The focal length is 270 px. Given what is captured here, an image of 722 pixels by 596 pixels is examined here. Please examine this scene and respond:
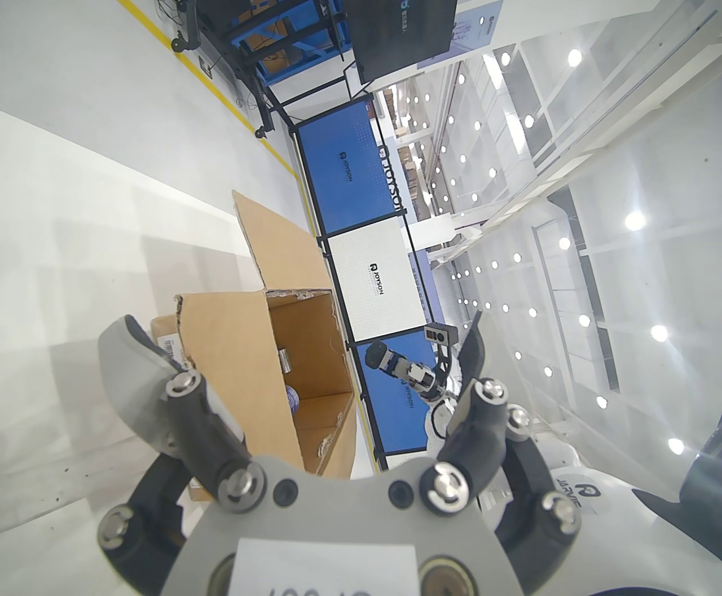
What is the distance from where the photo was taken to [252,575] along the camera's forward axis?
4.5 cm

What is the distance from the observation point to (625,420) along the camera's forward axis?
388.1 centimetres

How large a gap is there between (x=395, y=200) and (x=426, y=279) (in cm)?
120.9

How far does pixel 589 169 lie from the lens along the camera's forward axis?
366.6cm

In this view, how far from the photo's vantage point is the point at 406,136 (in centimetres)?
595.9

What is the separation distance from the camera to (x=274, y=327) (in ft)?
2.009

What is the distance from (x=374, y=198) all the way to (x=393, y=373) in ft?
9.996

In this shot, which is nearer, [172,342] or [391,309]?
[172,342]

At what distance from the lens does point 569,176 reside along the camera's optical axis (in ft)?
12.782

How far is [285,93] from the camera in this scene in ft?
9.400

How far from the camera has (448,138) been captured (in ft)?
19.876

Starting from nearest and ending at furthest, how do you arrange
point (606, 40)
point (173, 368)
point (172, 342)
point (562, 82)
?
1. point (173, 368)
2. point (172, 342)
3. point (606, 40)
4. point (562, 82)

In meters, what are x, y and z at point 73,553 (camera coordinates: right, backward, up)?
(-0.207, -0.174, -0.191)

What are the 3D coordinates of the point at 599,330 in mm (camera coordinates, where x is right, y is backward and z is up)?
(4118, -4156, -443)

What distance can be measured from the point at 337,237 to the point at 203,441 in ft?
11.267

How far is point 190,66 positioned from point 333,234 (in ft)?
6.777

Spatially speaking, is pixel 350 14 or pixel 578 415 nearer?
pixel 350 14

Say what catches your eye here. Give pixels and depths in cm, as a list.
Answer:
- box (226, 339): 21.4 cm
